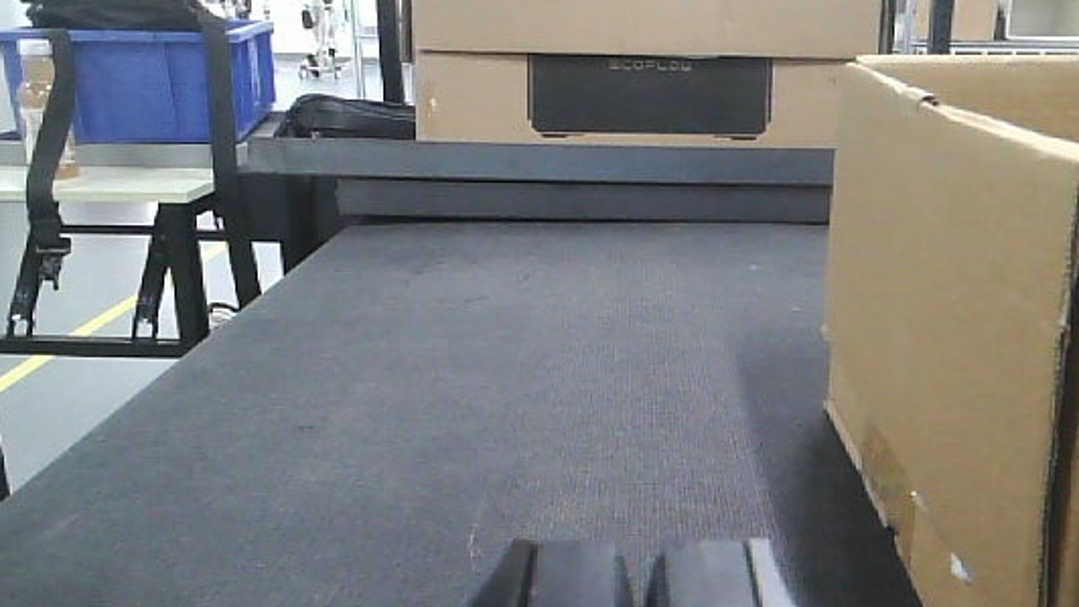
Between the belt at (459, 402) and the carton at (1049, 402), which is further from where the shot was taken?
belt
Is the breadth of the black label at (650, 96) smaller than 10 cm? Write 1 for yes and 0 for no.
1
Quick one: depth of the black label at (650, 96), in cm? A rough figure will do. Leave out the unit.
102
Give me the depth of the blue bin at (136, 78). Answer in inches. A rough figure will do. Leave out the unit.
59
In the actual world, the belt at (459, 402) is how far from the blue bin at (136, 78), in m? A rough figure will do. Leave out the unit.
1.17
